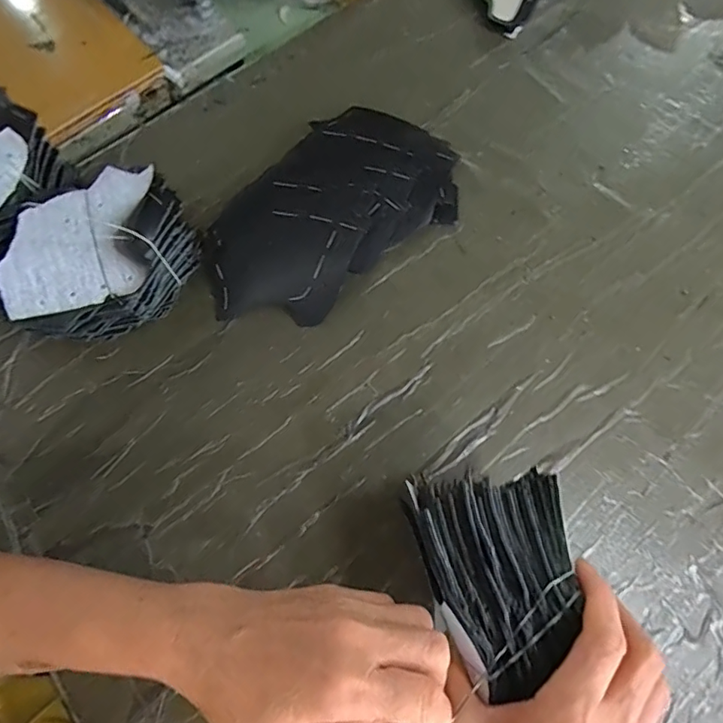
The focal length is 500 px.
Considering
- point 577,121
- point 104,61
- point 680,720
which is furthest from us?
point 104,61

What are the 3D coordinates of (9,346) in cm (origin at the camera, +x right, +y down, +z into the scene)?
(-30.9, -1.3, 43.8)

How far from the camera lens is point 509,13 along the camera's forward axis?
55.3 centimetres

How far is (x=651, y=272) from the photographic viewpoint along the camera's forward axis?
1.501 ft

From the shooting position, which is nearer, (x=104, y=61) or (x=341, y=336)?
(x=341, y=336)

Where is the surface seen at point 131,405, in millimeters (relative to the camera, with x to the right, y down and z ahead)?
(-194, 37, 419)

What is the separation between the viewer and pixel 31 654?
24.8 cm

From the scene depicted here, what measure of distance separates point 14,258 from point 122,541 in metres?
0.23

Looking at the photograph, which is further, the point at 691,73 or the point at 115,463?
the point at 691,73

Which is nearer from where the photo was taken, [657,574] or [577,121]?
[657,574]

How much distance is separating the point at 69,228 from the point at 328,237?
0.647ft

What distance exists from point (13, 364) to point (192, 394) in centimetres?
15.8

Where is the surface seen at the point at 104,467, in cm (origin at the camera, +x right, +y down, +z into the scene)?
(-20.6, 8.5, 40.0)

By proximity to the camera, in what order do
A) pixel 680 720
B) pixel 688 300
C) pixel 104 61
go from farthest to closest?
1. pixel 104 61
2. pixel 688 300
3. pixel 680 720

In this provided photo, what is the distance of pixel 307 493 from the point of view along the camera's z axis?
0.39m

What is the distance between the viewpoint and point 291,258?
434 millimetres

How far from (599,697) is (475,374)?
0.24m

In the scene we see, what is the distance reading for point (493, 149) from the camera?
50.6 centimetres

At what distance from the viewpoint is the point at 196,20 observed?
580 mm

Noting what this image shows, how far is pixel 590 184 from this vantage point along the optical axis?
1.617 feet

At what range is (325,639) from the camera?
0.744 feet

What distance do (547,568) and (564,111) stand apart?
46.2 cm

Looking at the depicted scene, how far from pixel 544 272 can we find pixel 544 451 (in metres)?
0.17
